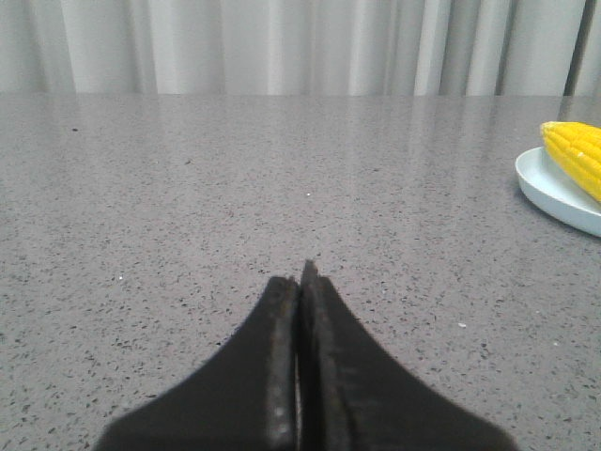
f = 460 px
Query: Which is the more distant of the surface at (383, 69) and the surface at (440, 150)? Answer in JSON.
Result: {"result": "surface at (383, 69)"}
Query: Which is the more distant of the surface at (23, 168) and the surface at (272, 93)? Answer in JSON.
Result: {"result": "surface at (272, 93)"}
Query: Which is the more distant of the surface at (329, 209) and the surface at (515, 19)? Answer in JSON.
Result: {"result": "surface at (515, 19)"}
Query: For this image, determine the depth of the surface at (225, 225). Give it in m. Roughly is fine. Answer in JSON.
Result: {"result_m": 0.33}
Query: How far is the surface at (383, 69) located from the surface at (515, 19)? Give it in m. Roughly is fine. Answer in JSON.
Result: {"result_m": 0.22}
